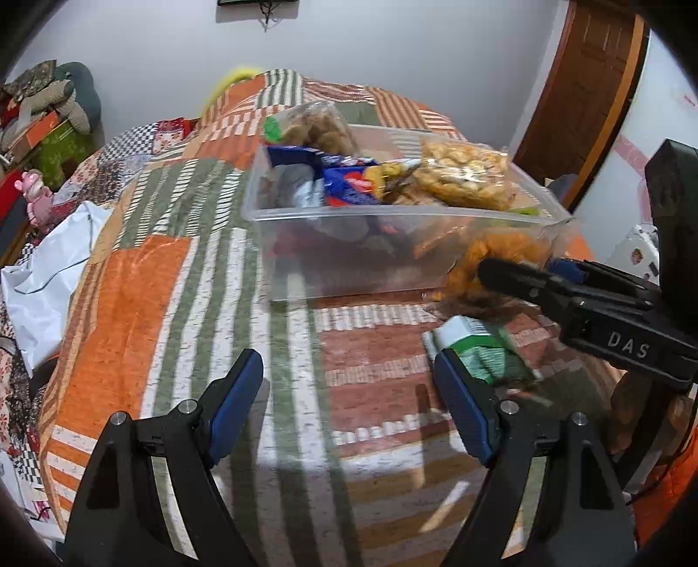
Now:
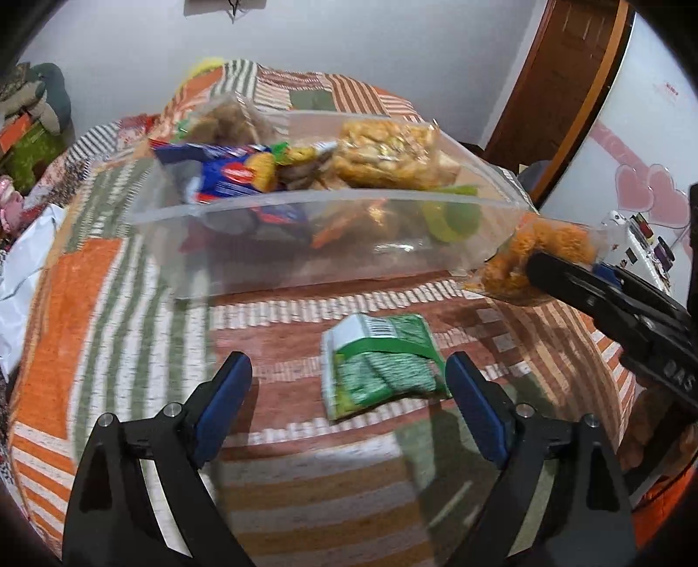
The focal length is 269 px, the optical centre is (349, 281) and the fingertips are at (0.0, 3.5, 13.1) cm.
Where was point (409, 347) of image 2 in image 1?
[502, 343]
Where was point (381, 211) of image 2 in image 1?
[466, 227]
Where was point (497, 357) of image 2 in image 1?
[555, 356]
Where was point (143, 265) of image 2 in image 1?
[223, 266]
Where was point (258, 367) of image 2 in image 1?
[368, 366]
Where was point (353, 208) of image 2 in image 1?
[446, 223]
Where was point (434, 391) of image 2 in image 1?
[522, 380]
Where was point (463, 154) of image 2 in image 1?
[519, 175]
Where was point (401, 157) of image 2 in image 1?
[482, 179]
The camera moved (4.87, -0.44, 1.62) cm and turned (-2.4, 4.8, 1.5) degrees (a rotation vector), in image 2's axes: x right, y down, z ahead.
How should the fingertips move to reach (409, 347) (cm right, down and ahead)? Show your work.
In image 1: (502, 343)
Lens distortion: too large to triangulate
Depth by eye ~ 13.0 cm
Right of the camera = (x - centre x) * depth / focal length = (409 - 349) * 13.0 / 269 = 2.9 cm
Down from the camera = (y - centre y) * depth / focal length = (347 - 281) * 13.0 / 269 = 3.2 cm
Offset = (right, down, depth) - fingertips = (2.9, 3.2, 13.0) - (0.0, 3.5, 13.1) = (2.9, -0.3, -0.1) cm
Would the fingertips close on that exact spot? maybe
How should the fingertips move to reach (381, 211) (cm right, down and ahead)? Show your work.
In image 1: (466, 227)
Lens distortion: too large to triangulate
Depth by eye ~ 13.6 cm
Right of the camera = (x - centre x) * depth / focal length = (381 - 349) * 13.6 / 269 = 1.6 cm
Down from the camera = (y - centre y) * depth / focal length = (211 - 281) * 13.6 / 269 = -3.5 cm
Offset = (right, down, depth) - fingertips = (1.6, -3.5, 13.6) - (0.0, 3.5, 13.1) = (1.6, -7.0, 0.5) cm
Would the fingertips close on that exact spot? no
